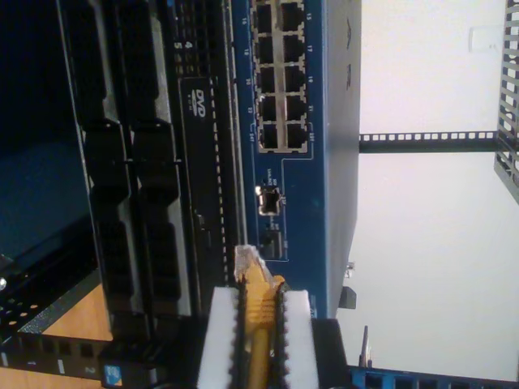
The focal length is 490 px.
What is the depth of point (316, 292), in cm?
27.2
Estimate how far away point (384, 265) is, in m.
2.829
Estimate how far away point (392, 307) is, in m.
2.876
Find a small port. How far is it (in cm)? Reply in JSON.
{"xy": [269, 196], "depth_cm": 26.1}
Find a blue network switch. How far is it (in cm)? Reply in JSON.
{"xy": [298, 46], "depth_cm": 23.6}
